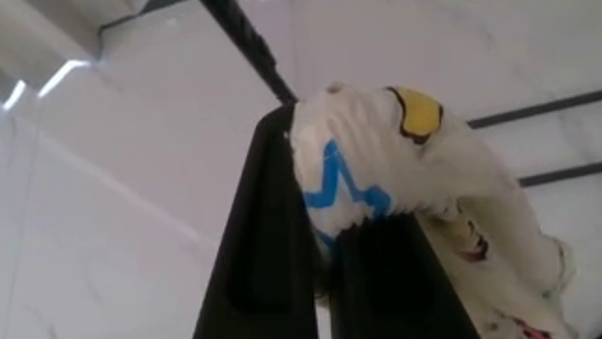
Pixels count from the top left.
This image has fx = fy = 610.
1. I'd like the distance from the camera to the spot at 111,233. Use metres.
~1.461 metres
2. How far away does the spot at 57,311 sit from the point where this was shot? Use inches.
~55.9 inches
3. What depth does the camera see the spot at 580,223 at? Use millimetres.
~1112 millimetres
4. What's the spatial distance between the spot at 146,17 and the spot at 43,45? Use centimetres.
~30.5 centimetres
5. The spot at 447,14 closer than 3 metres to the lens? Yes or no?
Yes
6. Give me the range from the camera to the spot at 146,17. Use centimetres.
~171.0 centimetres
